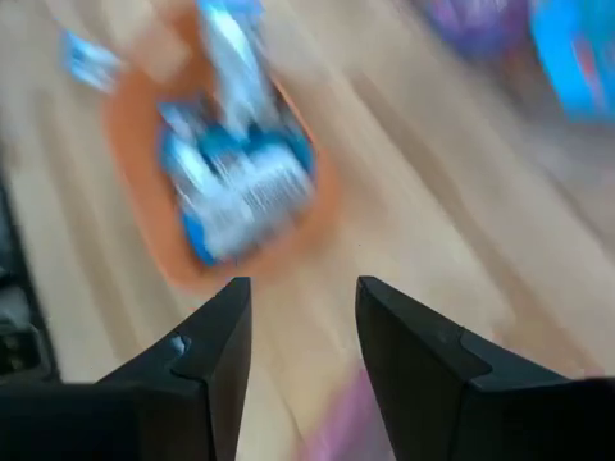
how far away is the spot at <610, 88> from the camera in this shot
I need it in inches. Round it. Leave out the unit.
6
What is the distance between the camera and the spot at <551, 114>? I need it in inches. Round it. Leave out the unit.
8
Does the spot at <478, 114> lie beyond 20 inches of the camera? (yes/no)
no
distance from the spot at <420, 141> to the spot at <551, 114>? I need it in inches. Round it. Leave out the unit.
2
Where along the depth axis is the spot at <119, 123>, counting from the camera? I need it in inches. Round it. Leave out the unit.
10
